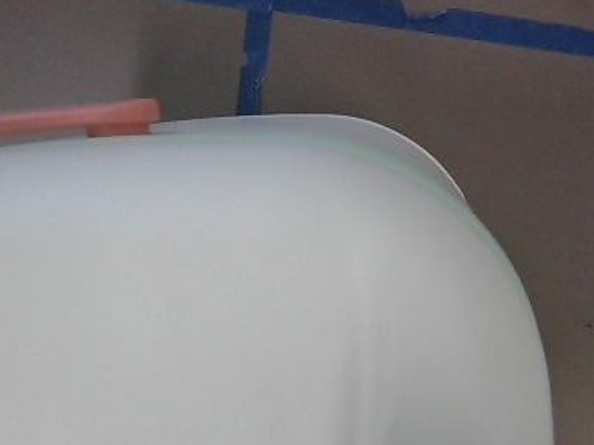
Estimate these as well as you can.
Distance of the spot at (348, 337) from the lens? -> The camera is 13.9 centimeters from the spot at (348, 337).
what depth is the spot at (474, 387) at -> I'd say 14.4 centimeters.
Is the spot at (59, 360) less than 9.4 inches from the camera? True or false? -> true
